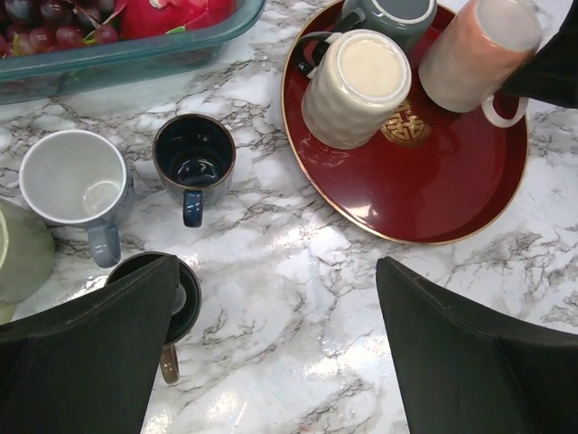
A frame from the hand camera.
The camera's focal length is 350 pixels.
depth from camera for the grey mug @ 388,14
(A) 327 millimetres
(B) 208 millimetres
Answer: (A) 327 millimetres
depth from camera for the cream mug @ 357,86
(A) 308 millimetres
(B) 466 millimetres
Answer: (A) 308 millimetres
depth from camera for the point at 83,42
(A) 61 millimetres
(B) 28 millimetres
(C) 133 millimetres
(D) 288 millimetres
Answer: (D) 288 millimetres
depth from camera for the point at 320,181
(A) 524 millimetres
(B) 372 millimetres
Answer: (B) 372 millimetres
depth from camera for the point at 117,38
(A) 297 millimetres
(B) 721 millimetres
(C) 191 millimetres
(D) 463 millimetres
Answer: (A) 297 millimetres
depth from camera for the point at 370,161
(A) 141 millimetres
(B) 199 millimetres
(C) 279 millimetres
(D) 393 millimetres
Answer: (D) 393 millimetres
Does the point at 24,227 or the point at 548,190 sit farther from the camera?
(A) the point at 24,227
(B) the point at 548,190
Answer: (B) the point at 548,190
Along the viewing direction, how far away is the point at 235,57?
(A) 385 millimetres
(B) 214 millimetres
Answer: (A) 385 millimetres
